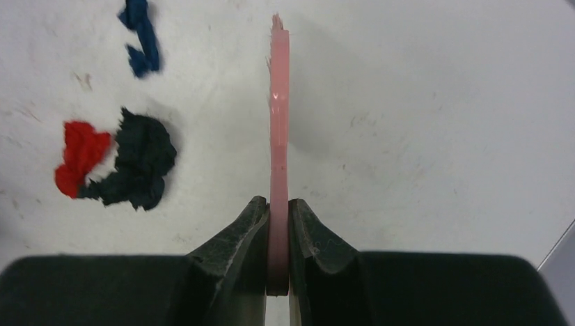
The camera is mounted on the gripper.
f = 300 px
* **distant one of the pink brush at (278,122), the red scrap at (79,156):** The red scrap
* **depth at the dark navy wad at (136,168):** 11.4 in
* **the point at (170,135) depth estimate:** 11.8 in
* **camera-nearest of the point at (288,246) and the point at (81,117):** The point at (288,246)
* **the point at (150,251) distance to camera:** 12.7 in
* **the point at (363,51) distance from viewpoint:** 12.4 in
* **the point at (312,119) camera range:** 12.6 in
* **the dark navy wad at (136,168) to the point at (312,119) straight line:** 7.2 in
